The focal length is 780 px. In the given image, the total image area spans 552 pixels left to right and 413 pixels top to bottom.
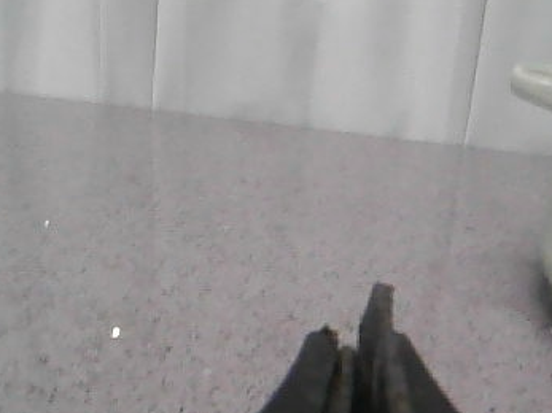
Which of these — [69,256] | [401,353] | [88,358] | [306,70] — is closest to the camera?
[401,353]

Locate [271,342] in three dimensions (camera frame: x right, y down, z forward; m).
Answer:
(-0.002, 0.062, 0.356)

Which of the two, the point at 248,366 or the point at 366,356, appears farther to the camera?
the point at 248,366

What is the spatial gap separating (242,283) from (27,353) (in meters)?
0.116

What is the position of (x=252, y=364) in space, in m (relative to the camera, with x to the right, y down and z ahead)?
(-0.010, 0.067, 0.335)

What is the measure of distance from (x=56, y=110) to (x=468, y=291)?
1.612ft

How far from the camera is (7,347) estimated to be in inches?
13.45

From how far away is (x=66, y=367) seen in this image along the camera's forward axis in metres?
0.327

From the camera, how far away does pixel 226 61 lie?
30.59 inches

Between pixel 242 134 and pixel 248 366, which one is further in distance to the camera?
pixel 242 134

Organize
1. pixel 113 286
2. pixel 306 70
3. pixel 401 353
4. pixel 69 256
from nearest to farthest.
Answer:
pixel 401 353 < pixel 113 286 < pixel 69 256 < pixel 306 70

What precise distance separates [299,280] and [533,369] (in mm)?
136

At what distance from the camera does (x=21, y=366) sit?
327 millimetres

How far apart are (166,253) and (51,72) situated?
1.392 feet

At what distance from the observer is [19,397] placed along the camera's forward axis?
30.5 cm

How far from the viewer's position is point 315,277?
0.430 meters

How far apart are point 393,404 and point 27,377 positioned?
0.252m

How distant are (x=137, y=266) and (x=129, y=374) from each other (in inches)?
4.45

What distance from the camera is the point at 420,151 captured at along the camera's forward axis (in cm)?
73.5

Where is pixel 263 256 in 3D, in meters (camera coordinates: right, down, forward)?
(-0.007, 0.029, 0.453)

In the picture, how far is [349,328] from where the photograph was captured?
1.224ft

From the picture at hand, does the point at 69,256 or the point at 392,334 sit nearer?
the point at 392,334

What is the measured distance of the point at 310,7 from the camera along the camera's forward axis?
29.52 inches
